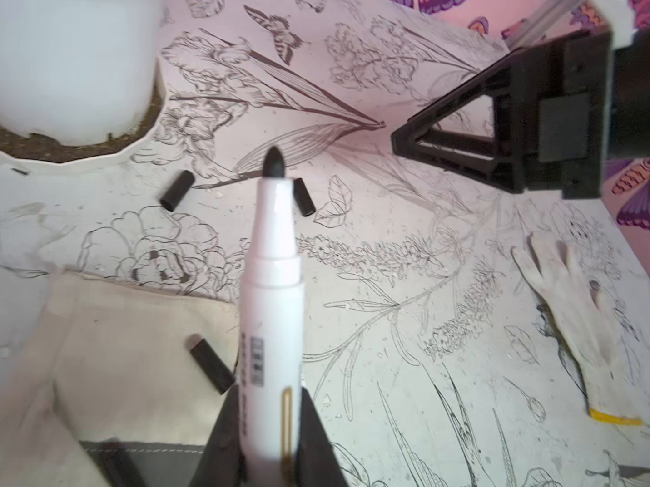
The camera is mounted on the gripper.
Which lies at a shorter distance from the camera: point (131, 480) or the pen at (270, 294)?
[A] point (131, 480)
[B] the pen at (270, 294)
B
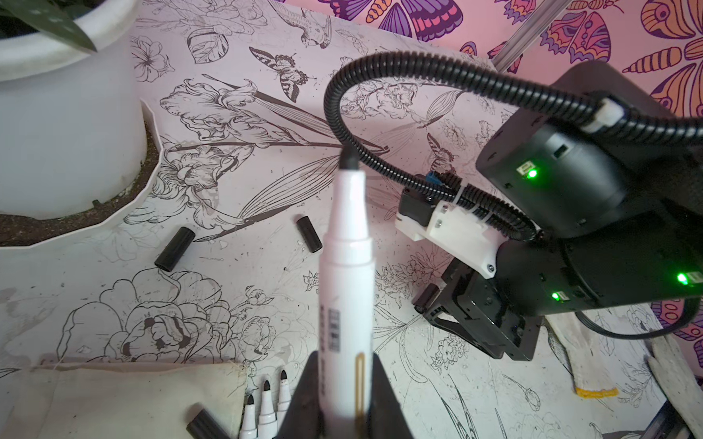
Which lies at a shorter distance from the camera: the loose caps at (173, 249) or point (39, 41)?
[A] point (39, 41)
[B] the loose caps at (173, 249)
A
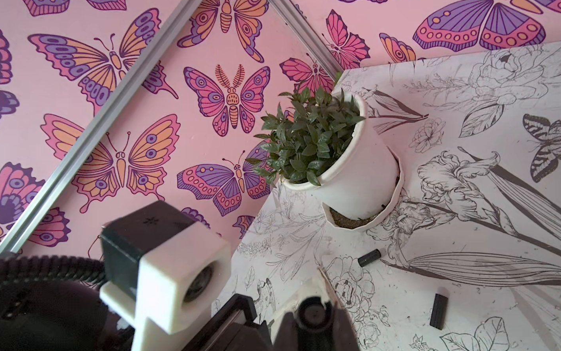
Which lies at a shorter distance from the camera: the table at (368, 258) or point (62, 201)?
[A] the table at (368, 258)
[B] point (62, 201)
A
